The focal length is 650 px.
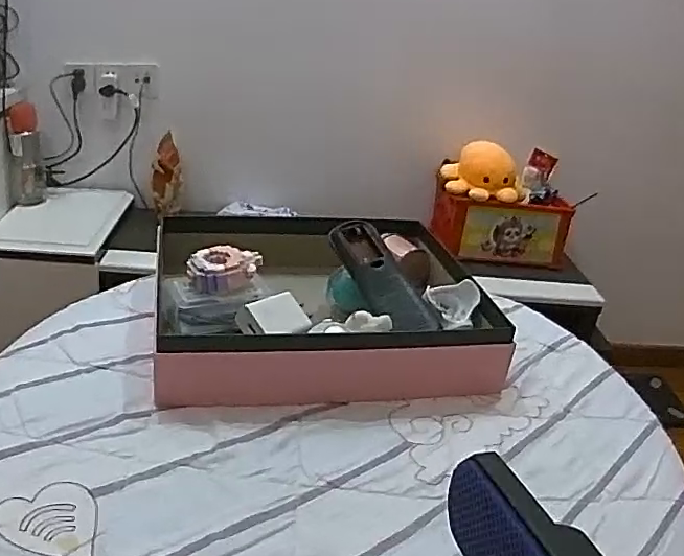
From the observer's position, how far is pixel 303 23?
4.961 feet

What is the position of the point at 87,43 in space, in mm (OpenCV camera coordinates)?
(-624, -606, 1470)

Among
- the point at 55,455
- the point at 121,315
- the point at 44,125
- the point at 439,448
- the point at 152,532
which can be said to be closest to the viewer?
the point at 152,532

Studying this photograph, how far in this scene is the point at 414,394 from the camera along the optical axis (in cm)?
50.4

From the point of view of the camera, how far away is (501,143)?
1.687m

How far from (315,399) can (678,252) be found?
179.4 centimetres

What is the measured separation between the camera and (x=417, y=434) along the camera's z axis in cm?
46.4

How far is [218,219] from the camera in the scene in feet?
2.129

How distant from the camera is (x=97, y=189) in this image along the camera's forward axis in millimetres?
1630

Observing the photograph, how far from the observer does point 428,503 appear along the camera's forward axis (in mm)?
399

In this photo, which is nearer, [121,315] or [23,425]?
[23,425]

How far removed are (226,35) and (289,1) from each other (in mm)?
179

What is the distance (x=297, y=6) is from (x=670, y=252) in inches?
53.10

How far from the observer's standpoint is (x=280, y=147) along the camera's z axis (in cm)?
163.8

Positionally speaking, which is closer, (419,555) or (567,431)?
(419,555)

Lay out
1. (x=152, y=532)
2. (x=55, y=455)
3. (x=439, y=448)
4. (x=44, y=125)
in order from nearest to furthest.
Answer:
(x=152, y=532), (x=55, y=455), (x=439, y=448), (x=44, y=125)

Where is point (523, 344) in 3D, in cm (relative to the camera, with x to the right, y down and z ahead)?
(17.4, 6.1, 59.4)

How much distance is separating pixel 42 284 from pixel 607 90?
5.102 feet

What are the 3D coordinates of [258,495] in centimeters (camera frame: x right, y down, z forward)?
(-4.8, 13.6, 38.5)

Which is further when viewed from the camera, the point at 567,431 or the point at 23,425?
the point at 567,431

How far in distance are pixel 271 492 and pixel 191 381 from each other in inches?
4.26

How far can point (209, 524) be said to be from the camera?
35.6 cm

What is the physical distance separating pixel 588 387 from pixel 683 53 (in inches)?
60.32
